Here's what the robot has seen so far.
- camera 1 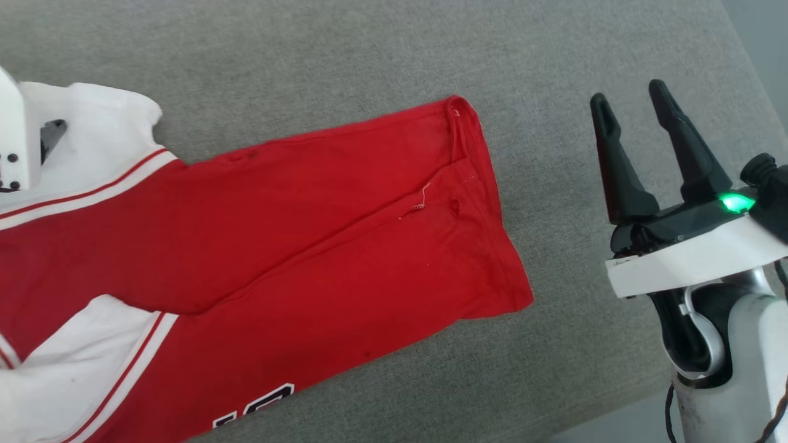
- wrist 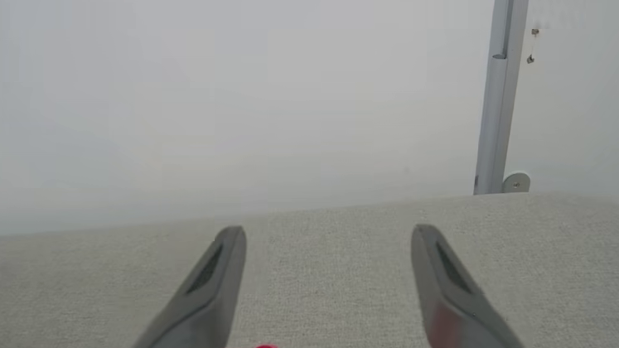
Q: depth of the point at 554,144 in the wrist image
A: Approximately 637 mm
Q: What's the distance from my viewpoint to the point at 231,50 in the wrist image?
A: Approximately 502 mm
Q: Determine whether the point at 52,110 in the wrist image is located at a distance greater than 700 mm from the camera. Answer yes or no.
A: No
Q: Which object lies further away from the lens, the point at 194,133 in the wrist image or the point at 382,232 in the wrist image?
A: The point at 194,133 in the wrist image
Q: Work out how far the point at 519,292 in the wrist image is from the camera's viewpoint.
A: Approximately 308 mm
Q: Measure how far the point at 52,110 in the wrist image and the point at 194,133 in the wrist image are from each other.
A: Approximately 183 mm
